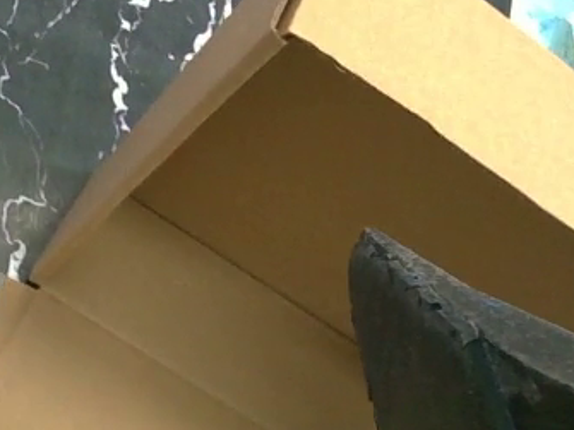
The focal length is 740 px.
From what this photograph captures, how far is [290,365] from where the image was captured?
1.132 ft

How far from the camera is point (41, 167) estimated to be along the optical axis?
0.310 meters

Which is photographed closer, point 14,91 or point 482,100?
point 482,100

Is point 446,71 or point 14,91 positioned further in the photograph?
point 14,91

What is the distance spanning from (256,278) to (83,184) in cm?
9.1

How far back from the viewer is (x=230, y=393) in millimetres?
323

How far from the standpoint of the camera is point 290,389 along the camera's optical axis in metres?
0.340

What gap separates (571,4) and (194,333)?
1.493ft

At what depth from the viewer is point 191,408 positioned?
0.310m

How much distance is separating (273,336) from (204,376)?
41mm

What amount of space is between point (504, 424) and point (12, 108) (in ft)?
0.903

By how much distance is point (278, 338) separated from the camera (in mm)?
347

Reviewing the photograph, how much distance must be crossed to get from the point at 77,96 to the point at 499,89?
0.206 metres

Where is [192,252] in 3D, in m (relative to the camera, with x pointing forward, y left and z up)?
(0.337, 0.043, -0.017)

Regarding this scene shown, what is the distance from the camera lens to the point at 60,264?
28.8cm

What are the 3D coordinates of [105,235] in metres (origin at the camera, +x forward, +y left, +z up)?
(0.316, 0.079, -0.009)

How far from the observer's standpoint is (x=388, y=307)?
0.132 meters

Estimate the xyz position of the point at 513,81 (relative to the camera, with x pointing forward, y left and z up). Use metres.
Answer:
(0.200, -0.058, 0.035)

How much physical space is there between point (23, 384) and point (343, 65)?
18.4 centimetres

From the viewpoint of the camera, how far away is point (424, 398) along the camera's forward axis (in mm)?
116
